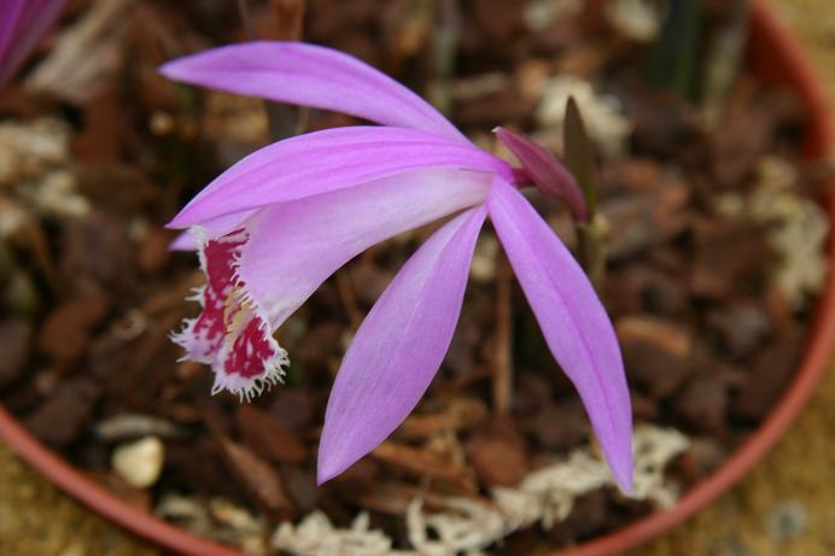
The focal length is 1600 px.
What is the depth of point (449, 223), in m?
0.211
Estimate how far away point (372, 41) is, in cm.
31.5
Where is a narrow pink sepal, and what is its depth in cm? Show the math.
Pixel: (570, 322)
Edges: (497, 177), (630, 486)
Size in pixels = sqrt((630 - 497)^2 + (486 - 177)^2) = 336 px
Actual size: about 4.3 cm
Depth = focal length * actual size / size in pixels = 1600 * 4.3 / 336 = 20.5 cm
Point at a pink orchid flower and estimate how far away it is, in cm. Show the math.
Pixel: (357, 212)
Edges: (162, 71), (629, 404)
Size in pixels = sqrt((629 - 162)^2 + (404 - 71)^2) = 574 px
Actual size: about 7.4 cm
Depth = focal length * actual size / size in pixels = 1600 * 7.4 / 574 = 20.6 cm
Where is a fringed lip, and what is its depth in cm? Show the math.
Pixel: (231, 323)
Edges: (204, 230), (249, 399)
Size in pixels = sqrt((249 - 204)^2 + (399 - 230)^2) = 175 px
Actual size: about 2.3 cm
Depth = focal length * actual size / size in pixels = 1600 * 2.3 / 175 = 21.0 cm
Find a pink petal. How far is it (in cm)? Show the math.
Pixel: (328, 168)
Edges: (171, 221), (504, 163)
Size in pixels = sqrt((504 - 171)^2 + (221 - 163)^2) = 338 px
Actual size: about 4.2 cm
Depth = focal length * actual size / size in pixels = 1600 * 4.2 / 338 = 19.9 cm
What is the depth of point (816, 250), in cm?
30.8
